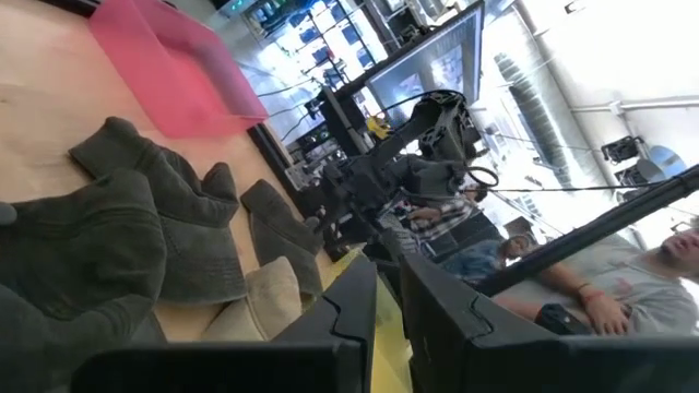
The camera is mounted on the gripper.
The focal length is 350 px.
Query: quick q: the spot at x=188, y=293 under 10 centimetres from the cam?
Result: No.
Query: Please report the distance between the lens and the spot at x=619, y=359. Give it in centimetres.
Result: 4
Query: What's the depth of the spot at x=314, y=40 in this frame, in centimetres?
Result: 447
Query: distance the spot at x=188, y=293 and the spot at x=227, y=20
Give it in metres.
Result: 5.02
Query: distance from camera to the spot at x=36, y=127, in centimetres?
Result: 29
